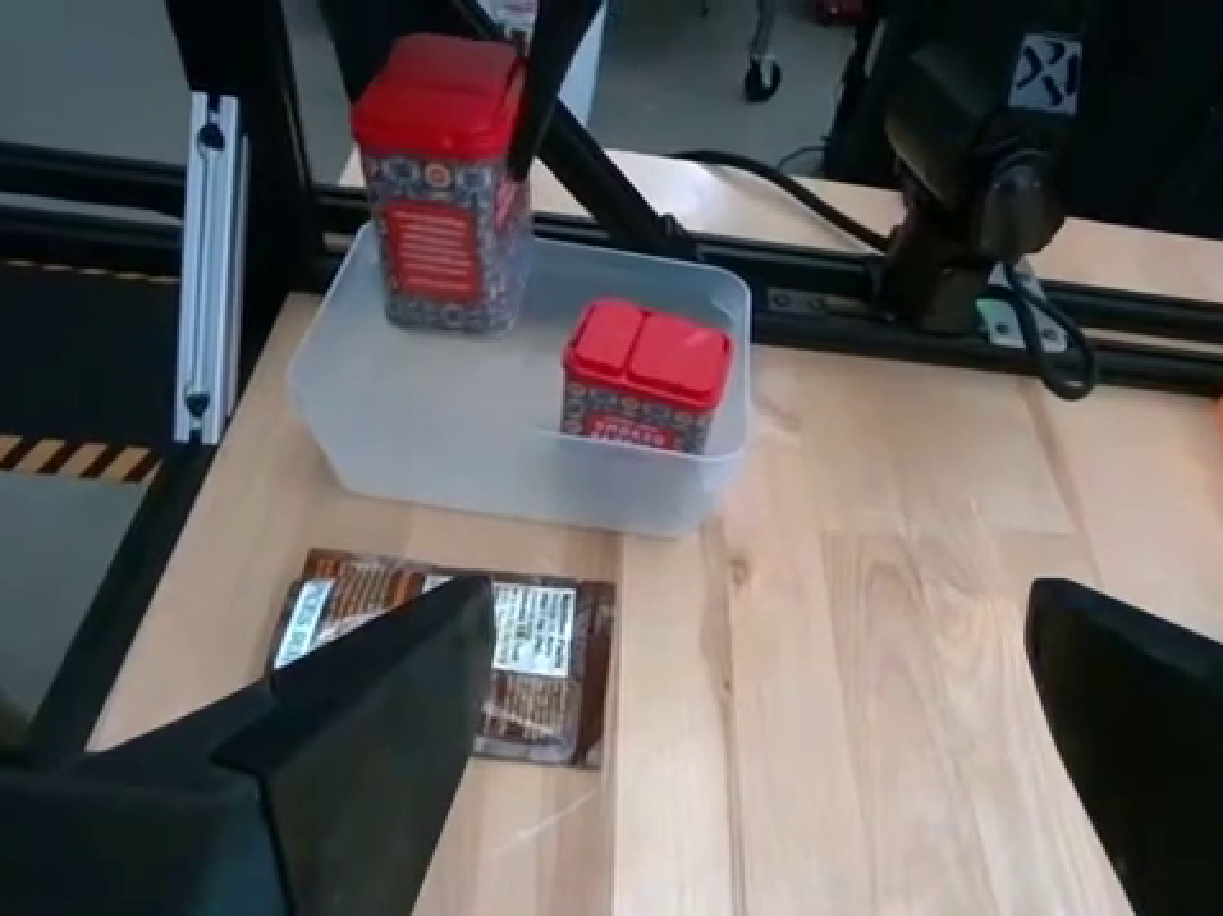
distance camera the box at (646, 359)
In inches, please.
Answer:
Somewhere near 13.1 in.
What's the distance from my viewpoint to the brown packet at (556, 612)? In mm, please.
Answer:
344 mm or so.
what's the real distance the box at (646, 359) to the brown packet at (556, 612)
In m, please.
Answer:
Looks like 0.110 m.
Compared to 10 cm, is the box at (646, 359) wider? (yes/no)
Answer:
No
